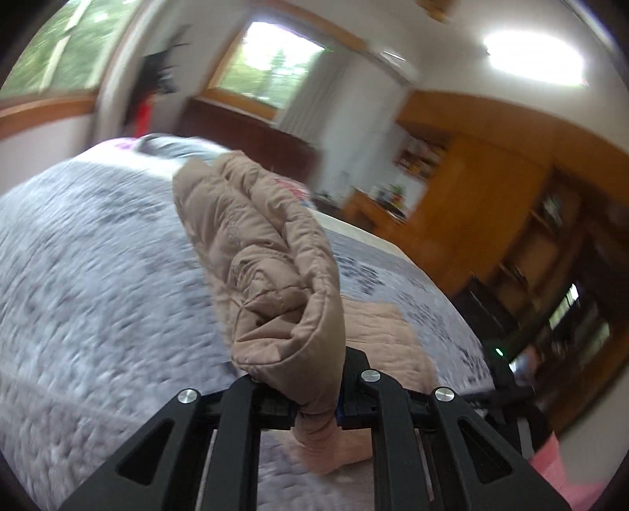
What's the distance between the spot at pixel (146, 258) and the spot at pixel (298, 140)? In feet, please. Just the number. 8.9
From this vantage point, how far off is the spot at pixel (333, 170)? In feet, please. Just the number. 9.9
What is the distance between the camera and the spot at pixel (458, 235)? In feet, please. Just the number. 5.8
distance from camera to the spot at pixel (419, 89)? In feet, please. Just the number. 7.9
how far is the spot at pixel (340, 227) from the spot at pixel (507, 294) in real life
In feet, please. Just the number. 5.2
